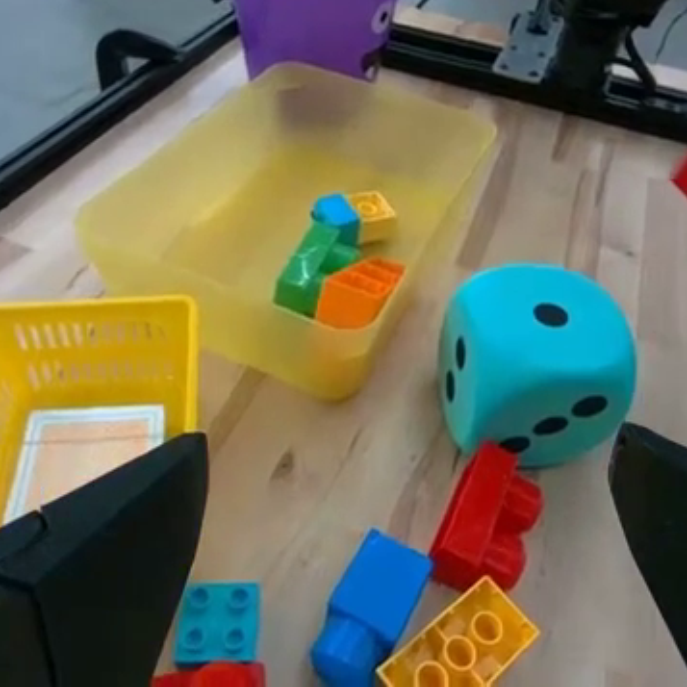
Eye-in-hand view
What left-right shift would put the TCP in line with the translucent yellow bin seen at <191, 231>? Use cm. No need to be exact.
left by 13 centimetres
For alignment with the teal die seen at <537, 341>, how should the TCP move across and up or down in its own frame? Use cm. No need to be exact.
right by 7 centimetres / down by 4 centimetres
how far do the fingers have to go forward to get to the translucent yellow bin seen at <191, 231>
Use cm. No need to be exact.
~35 centimetres
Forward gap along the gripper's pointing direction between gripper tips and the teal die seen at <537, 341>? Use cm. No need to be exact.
~18 centimetres
